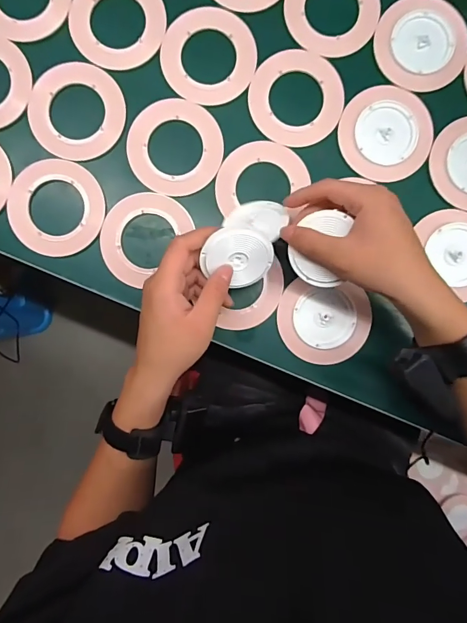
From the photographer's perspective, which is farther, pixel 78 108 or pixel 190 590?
pixel 78 108

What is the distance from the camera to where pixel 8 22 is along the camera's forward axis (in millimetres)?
418

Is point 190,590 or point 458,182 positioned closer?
point 190,590

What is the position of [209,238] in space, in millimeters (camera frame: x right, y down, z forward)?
(-22, -65, 353)

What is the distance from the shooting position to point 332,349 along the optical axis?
429mm

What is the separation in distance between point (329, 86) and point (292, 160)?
90 millimetres

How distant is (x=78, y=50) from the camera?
16.52 inches

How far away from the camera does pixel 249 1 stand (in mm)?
421

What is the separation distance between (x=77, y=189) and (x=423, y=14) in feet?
1.364

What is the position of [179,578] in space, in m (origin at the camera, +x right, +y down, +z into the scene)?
(-0.035, 0.171, 0.251)

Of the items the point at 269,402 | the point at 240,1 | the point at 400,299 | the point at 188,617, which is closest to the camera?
the point at 188,617

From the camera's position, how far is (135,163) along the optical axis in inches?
16.68

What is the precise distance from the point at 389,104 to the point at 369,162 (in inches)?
2.59

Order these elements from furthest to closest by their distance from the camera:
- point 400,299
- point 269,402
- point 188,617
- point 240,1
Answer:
point 269,402, point 240,1, point 400,299, point 188,617

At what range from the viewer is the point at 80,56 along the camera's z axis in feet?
1.380

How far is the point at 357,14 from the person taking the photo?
426mm

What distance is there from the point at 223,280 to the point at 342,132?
219 mm

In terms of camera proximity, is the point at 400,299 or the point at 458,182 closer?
the point at 400,299

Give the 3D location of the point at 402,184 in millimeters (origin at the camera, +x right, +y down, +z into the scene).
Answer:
(186, -139, 431)

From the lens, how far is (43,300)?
1098mm

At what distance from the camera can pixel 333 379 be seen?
0.431 m

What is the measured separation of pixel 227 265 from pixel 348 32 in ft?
0.970

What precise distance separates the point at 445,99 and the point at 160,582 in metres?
0.520
